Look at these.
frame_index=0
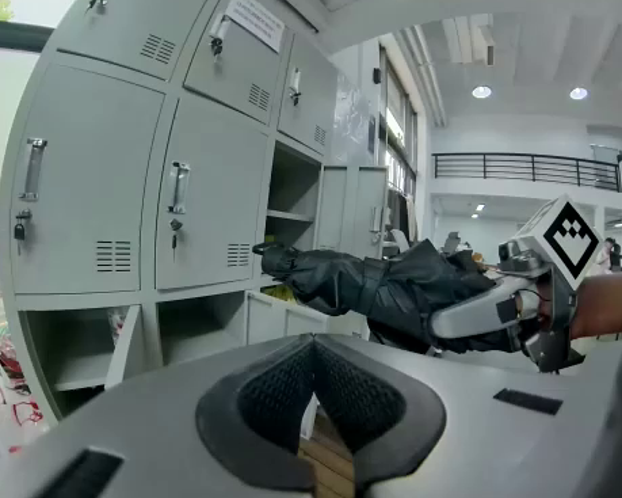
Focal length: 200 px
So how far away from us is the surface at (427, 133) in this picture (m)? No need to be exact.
4.68 m.

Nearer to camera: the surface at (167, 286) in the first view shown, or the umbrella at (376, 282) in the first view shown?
The umbrella at (376, 282) in the first view shown.

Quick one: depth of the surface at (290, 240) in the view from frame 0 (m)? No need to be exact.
0.91 m.

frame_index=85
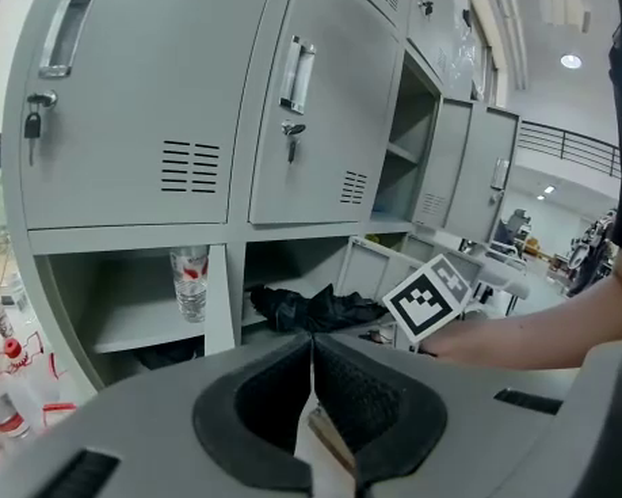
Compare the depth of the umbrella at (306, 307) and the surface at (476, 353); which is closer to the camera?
The surface at (476, 353).

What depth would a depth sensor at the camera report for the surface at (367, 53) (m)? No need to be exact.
0.28 m.

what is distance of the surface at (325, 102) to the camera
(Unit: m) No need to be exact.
0.27 m.

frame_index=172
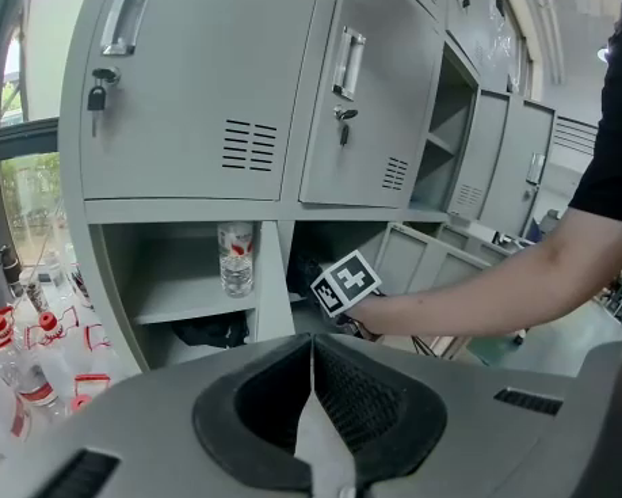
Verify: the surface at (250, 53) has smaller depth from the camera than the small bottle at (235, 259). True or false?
True.

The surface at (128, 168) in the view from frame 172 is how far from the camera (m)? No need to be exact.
0.18 m.

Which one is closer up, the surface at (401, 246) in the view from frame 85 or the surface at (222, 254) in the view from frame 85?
The surface at (222, 254) in the view from frame 85.

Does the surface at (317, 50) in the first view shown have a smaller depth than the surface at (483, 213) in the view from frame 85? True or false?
False.

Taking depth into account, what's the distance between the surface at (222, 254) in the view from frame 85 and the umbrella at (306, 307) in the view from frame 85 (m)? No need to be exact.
0.16 m.

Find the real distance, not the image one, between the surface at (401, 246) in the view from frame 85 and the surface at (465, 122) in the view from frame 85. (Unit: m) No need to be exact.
0.45 m.

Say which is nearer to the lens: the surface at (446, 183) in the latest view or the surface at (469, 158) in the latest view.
The surface at (469, 158) in the latest view.

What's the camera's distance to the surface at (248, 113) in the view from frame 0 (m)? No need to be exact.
0.48 m.

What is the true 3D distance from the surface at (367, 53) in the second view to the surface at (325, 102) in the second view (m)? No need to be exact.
0.15 m.

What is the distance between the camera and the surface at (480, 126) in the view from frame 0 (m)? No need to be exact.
4.31 m.

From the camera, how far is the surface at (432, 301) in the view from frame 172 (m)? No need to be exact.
0.24 m.

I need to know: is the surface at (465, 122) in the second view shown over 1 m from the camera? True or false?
False.

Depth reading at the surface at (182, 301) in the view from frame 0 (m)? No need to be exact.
0.79 m.

